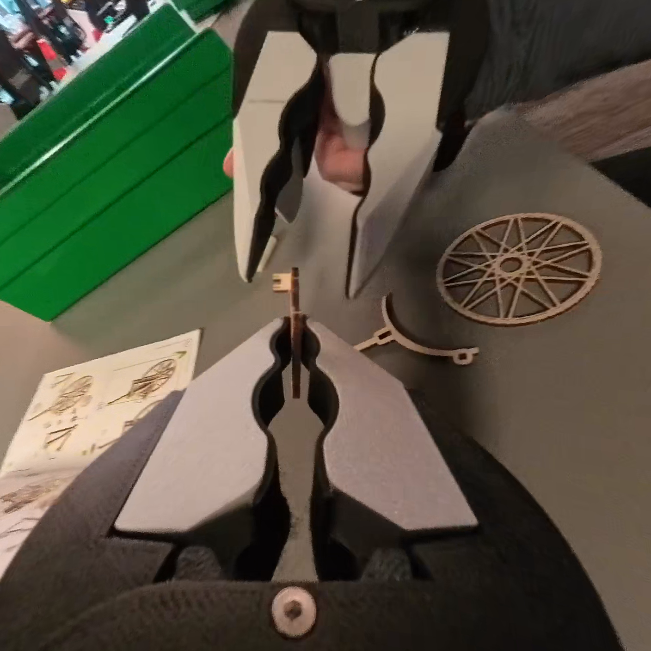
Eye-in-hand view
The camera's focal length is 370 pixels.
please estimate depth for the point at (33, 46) 3754mm or so.
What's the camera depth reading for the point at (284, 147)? I'd say 147mm.
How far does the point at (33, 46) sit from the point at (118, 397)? They're about 5275mm apart.
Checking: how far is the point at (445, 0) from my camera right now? It's roughly 155mm from the lens.
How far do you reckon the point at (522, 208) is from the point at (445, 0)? My estimate is 98mm.
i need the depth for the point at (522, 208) The camera is 207mm from the point at (522, 208).
